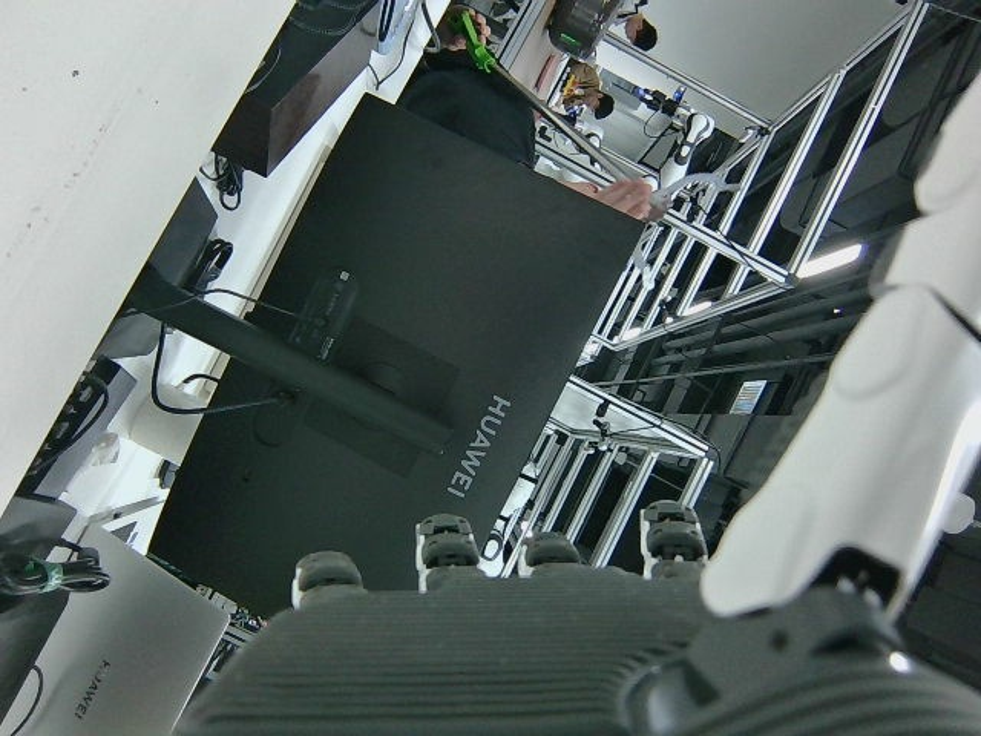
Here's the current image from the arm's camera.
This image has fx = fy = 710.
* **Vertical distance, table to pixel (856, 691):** 282 millimetres
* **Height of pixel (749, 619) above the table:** 276 millimetres
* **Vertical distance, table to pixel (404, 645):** 245 millimetres
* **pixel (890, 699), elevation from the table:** 284 millimetres
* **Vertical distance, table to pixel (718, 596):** 274 millimetres
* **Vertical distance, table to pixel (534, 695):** 260 millimetres
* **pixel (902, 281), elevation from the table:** 277 millimetres
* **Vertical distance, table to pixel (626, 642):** 268 millimetres
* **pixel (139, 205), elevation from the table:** 0 millimetres
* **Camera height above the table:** 235 millimetres
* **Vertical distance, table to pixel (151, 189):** 0 millimetres
